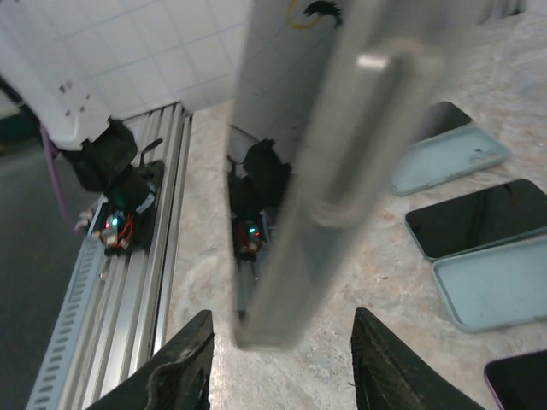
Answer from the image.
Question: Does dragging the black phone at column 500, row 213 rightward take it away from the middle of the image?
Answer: Yes.

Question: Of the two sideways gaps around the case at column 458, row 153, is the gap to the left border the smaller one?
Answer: No.

